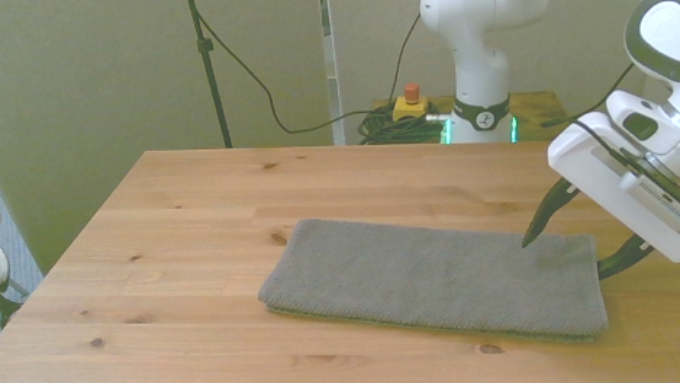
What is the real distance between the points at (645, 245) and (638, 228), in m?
0.03
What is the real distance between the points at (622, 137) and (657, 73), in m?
0.07
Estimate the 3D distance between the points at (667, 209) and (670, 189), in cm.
3.1
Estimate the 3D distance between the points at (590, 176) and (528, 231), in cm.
10.1
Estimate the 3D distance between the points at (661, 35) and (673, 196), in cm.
16.7
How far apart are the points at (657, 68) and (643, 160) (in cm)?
9.3
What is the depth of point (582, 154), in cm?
60.0
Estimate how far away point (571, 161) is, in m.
0.60
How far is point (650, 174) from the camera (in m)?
0.58
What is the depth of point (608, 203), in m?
0.62
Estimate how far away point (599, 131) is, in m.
0.58
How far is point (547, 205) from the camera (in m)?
0.64
